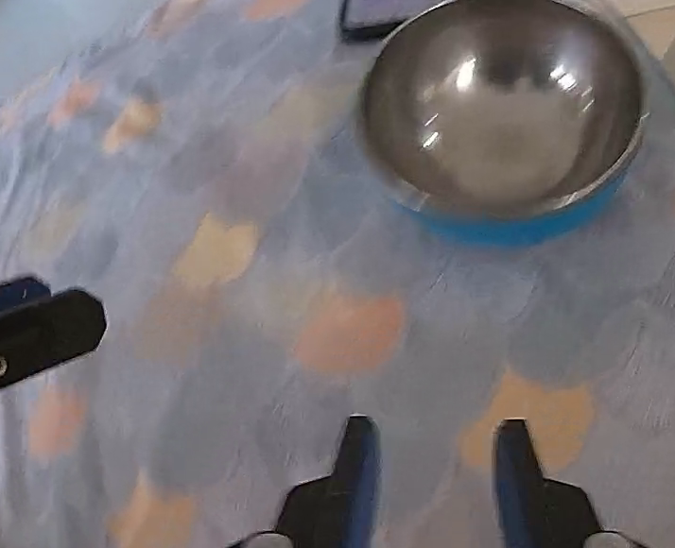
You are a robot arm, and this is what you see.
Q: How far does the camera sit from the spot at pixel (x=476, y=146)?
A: 255 millimeters
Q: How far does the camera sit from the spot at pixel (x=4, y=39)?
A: 559 millimeters
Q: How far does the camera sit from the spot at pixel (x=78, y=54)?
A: 463 millimeters
